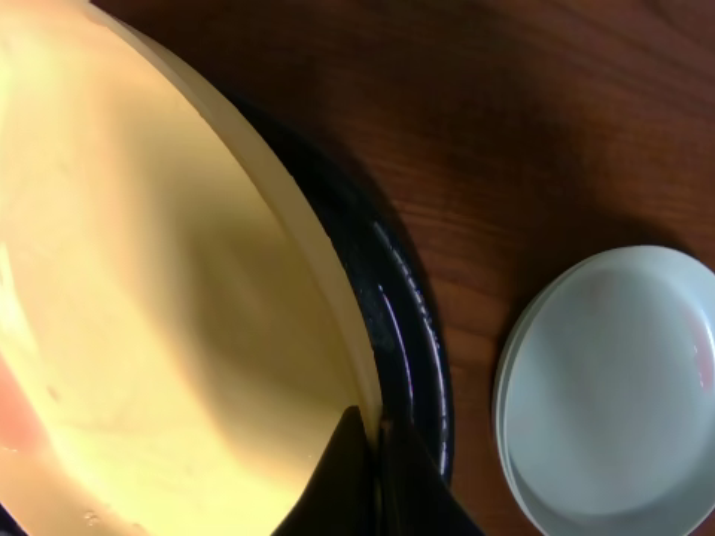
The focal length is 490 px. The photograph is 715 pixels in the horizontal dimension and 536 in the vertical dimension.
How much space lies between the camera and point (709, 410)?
31.7cm

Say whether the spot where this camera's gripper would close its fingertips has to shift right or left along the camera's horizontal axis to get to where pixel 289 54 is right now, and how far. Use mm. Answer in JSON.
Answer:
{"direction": "left", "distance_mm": 36}

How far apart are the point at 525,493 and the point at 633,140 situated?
0.752ft

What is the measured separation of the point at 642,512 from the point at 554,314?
0.479 ft

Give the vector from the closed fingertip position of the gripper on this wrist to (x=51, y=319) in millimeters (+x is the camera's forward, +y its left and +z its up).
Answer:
(40, 86, 20)

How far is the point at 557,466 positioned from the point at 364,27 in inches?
11.00

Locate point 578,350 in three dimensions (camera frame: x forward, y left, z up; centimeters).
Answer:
(29.3, -13.5, -5.0)

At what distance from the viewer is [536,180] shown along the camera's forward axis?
0.949ft

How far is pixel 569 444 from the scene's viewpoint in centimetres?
29.3

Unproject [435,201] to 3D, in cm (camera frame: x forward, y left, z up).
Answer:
(27.3, -4.4, 3.7)

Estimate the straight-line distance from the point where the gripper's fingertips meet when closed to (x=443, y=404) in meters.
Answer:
0.18

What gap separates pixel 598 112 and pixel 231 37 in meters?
0.22

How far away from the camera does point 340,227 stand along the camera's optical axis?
25.0 centimetres

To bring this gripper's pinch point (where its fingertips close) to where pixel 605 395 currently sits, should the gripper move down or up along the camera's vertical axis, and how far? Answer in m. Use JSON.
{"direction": "down", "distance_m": 0.045}

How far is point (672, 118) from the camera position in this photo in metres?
0.32

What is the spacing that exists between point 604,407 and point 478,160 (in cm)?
17.3

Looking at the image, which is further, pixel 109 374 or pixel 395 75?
pixel 395 75

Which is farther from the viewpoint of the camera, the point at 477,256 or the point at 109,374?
the point at 477,256

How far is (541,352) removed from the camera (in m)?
0.28

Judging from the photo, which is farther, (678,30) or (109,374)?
(678,30)

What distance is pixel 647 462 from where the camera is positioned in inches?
12.17

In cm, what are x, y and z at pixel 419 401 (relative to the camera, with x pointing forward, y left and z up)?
(26.3, -3.4, -7.2)

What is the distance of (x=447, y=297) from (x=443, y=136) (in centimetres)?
9.1

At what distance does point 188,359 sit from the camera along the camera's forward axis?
0.411 feet

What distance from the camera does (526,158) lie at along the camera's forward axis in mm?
287
